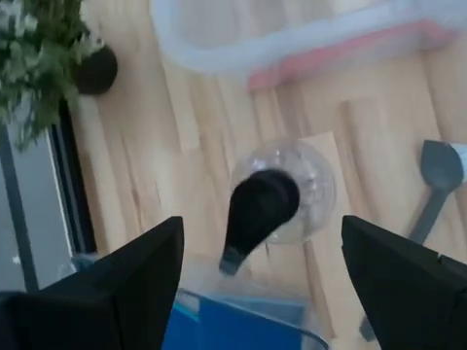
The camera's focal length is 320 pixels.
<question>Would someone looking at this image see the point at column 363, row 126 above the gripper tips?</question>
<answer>Yes.</answer>
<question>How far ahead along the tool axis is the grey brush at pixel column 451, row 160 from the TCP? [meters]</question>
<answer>0.157 meters or so.</answer>
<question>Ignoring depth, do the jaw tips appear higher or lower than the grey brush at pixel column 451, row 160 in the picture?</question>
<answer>In the picture, the jaw tips appear lower than the grey brush at pixel column 451, row 160.</answer>
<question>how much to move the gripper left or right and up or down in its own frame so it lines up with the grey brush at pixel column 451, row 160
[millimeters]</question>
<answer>Shift 171 millimeters to the right and 21 millimeters down.</answer>
